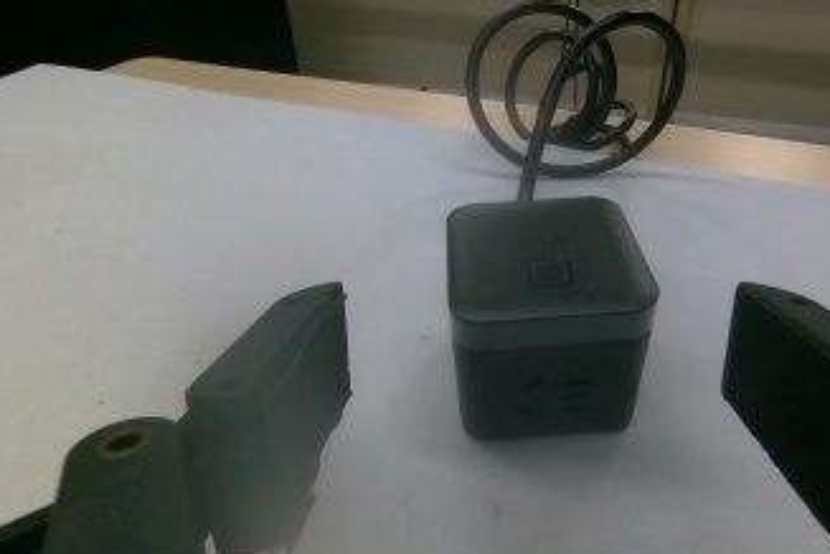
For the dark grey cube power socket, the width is 5.5 centimetres.
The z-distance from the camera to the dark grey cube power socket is 15.7 centimetres.
